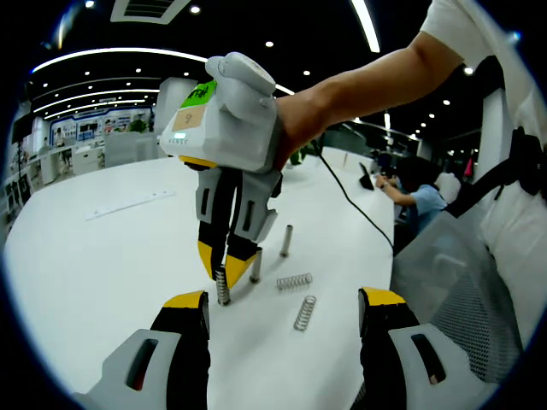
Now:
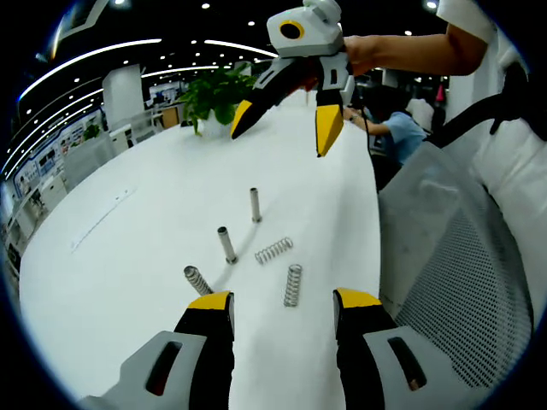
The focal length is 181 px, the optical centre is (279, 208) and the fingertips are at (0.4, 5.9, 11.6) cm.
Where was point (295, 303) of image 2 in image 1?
[304, 329]
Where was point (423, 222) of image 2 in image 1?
[432, 295]
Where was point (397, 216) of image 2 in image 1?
[408, 286]
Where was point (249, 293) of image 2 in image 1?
[264, 312]
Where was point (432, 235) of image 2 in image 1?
[437, 305]
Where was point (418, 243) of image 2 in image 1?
[424, 313]
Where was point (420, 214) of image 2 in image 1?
[431, 287]
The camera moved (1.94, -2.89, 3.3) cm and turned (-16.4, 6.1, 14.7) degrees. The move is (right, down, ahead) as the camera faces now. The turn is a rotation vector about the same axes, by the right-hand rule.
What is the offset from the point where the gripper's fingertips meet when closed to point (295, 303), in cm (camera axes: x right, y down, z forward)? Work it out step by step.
Same point in image 1: (304, 329)
Lens distortion: too large to triangulate
Estimated depth ≈ 18.3 cm
Right of the camera ≈ 1.8 cm
Down from the camera ≈ 10.6 cm
Offset = (right, down, depth) - fingertips = (1.8, 10.6, 18.3) - (0.4, 5.9, 11.6) = (1.4, 4.7, 6.7) cm
Would closing now pinch that exact spot? no
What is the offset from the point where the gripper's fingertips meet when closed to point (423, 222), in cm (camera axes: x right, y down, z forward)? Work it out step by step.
Same point in image 1: (432, 295)
Lens distortion: too large to triangulate
Estimated depth ≈ 21.4 cm
Right of the camera ≈ 22.1 cm
Down from the camera ≈ 2.1 cm
Offset = (right, down, depth) - fingertips = (22.1, 2.1, 21.4) - (0.4, 5.9, 11.6) = (21.7, -3.8, 9.8) cm
Would closing now pinch that exact spot? no
